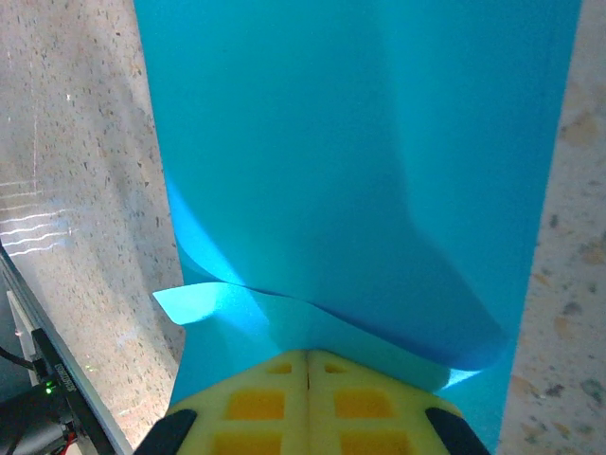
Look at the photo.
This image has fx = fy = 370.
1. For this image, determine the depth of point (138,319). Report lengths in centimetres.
approx. 17.9 cm
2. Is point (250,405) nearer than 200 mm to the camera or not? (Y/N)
Y
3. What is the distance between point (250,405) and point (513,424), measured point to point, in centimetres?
approx. 4.7 cm
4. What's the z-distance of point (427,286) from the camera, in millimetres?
approx. 66 mm
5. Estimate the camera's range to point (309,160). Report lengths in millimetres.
approx. 78 mm
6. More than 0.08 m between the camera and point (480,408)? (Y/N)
N
